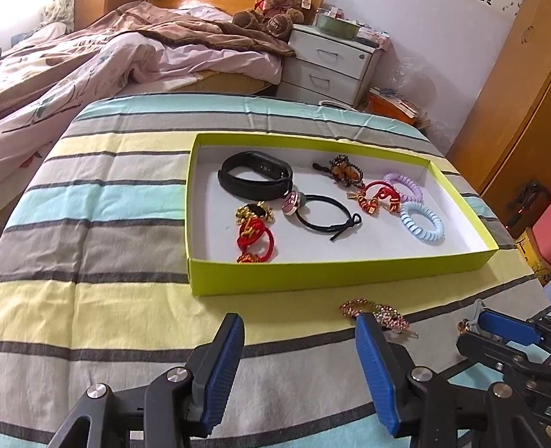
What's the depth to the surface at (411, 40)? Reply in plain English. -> 125.2 cm.
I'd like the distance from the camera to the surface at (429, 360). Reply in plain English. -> About 16.1 cm.
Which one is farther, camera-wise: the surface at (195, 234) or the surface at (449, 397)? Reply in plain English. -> The surface at (195, 234) is more distant.
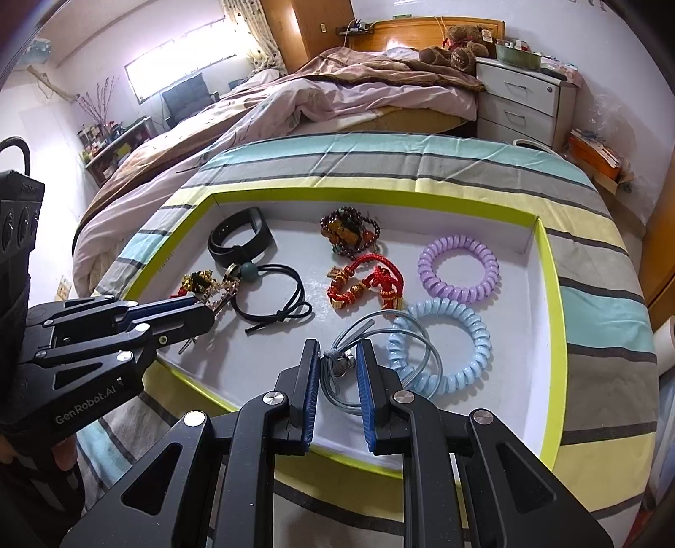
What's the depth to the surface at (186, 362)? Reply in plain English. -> 15.0 cm.
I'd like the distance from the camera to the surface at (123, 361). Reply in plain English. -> About 7.6 cm.
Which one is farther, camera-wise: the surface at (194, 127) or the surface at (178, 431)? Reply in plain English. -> The surface at (194, 127) is more distant.
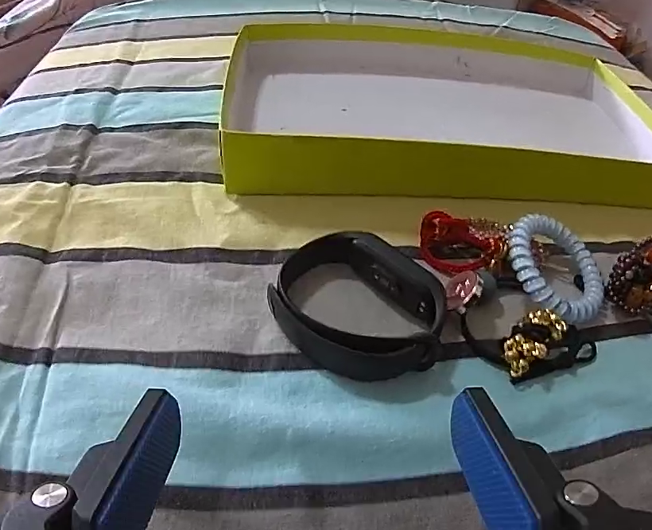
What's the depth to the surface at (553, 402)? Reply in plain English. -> 16.2 cm.
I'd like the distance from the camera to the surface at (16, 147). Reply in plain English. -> About 24.3 cm.
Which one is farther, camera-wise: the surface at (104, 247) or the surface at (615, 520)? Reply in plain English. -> The surface at (104, 247) is more distant.
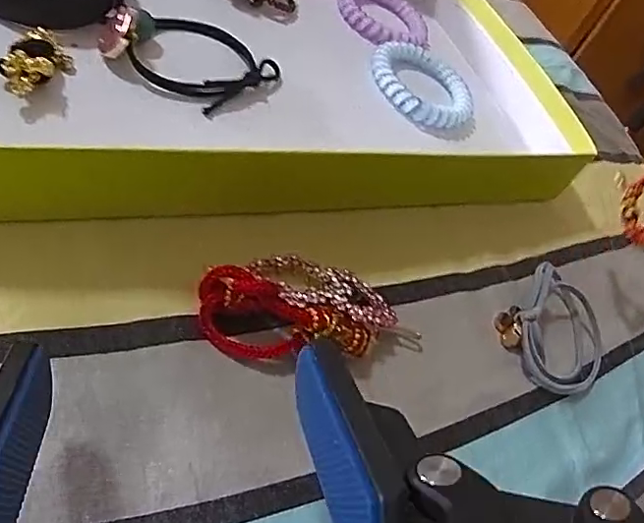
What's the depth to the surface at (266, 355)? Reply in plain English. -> 16.6 cm.
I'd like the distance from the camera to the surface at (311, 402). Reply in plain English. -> About 11.2 cm.
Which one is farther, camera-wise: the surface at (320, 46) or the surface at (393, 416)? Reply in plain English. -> The surface at (320, 46) is more distant.
